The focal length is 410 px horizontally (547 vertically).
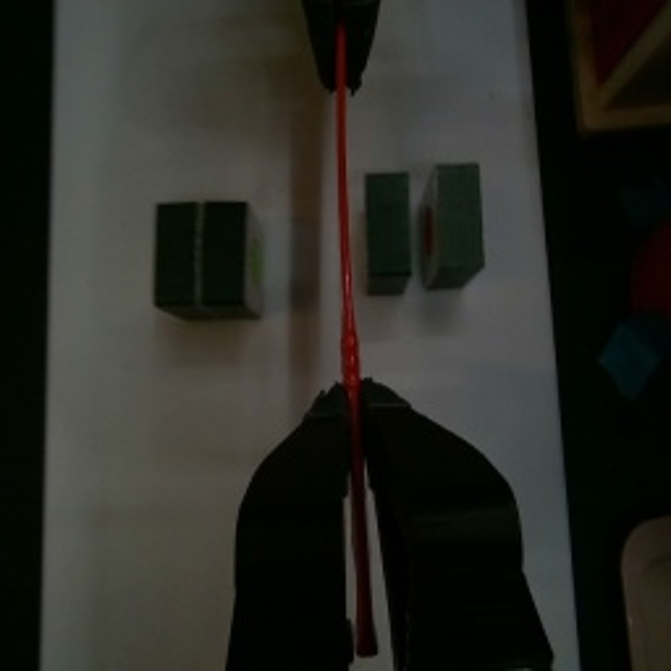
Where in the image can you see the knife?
[344,250]

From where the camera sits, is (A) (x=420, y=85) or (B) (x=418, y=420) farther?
(A) (x=420, y=85)

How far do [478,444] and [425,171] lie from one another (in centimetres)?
10.8

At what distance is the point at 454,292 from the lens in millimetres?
209

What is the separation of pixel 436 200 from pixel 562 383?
9.4 centimetres

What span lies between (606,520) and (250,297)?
7.29 inches

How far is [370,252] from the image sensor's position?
0.586ft

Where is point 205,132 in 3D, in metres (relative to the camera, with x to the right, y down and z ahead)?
(-0.073, -0.084, 0.223)

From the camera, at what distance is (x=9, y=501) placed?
20.5 cm

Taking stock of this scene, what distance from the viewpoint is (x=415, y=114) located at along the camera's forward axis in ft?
0.722

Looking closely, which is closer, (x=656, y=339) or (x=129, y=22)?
(x=656, y=339)

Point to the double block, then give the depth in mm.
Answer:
[205,258], 173 mm

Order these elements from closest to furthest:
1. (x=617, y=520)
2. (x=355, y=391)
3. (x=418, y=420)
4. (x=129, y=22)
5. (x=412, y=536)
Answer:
(x=412, y=536), (x=418, y=420), (x=355, y=391), (x=617, y=520), (x=129, y=22)

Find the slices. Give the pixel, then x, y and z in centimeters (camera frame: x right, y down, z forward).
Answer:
[389, 231], at (2.2, -3.4, 18.0)

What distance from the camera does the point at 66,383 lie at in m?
0.211

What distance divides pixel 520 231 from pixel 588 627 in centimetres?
14.6

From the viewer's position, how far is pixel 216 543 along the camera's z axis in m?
0.200

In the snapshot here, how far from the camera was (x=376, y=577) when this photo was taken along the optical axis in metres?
0.196

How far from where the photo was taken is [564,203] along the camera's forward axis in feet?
0.692

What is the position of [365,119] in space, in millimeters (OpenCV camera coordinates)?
(15, -88, 221)
